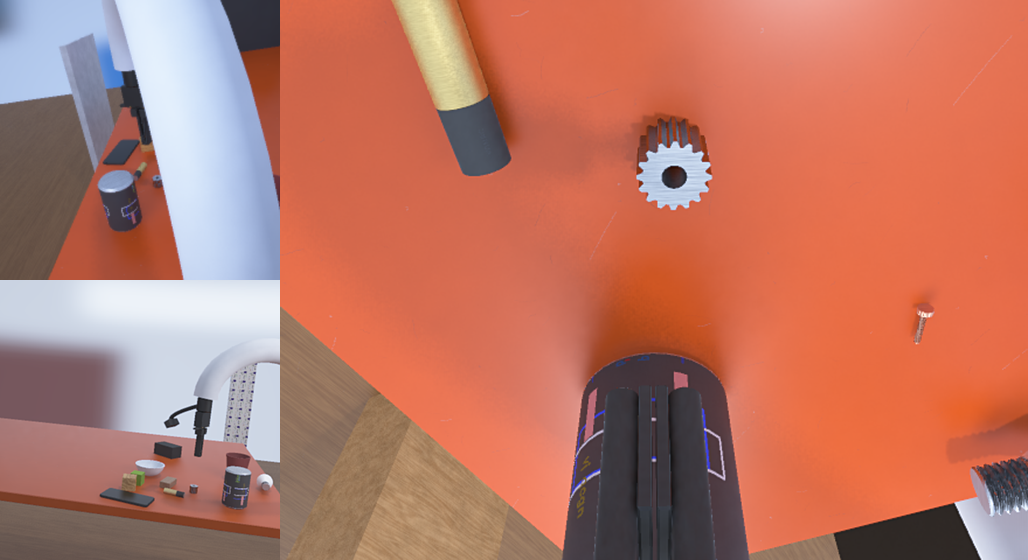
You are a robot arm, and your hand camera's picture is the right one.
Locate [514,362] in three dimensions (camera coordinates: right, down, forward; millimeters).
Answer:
(-69, 41, 281)

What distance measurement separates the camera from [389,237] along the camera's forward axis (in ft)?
0.776

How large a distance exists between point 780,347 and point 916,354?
2.64 inches

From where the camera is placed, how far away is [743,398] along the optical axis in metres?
0.297

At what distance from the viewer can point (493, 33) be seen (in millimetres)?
189

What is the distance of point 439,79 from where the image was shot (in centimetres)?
18.0

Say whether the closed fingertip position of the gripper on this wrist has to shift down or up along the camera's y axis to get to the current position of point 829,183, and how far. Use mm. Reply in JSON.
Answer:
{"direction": "up", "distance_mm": 66}

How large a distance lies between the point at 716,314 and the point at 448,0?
16.3 cm

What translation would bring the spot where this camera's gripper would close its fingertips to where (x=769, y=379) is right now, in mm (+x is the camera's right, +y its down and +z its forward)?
(58, 22, 170)

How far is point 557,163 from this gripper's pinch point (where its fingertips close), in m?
0.128

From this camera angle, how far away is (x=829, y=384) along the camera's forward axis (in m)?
0.291

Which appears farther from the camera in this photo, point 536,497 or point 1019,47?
point 536,497

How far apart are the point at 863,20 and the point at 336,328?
255 millimetres

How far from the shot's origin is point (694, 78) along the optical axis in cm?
19.8

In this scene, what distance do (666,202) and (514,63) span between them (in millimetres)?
70

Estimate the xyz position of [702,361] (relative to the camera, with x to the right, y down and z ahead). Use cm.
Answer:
(2.4, 4.1, 28.1)

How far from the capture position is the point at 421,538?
4.342 ft

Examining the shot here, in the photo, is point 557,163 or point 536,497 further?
point 536,497

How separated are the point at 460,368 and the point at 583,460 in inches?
3.31

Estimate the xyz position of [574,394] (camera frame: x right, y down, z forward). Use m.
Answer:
(-0.041, 0.059, 0.294)

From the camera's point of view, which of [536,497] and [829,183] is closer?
[829,183]

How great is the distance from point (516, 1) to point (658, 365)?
159 millimetres

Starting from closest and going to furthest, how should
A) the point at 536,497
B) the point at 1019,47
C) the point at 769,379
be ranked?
the point at 1019,47
the point at 769,379
the point at 536,497

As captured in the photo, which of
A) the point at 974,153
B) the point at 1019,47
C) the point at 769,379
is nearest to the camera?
the point at 1019,47

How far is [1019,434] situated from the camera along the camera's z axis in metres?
0.316

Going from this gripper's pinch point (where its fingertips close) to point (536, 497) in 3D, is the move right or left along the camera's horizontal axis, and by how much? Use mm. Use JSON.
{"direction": "left", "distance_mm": 72}

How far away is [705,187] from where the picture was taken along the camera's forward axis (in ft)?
0.649
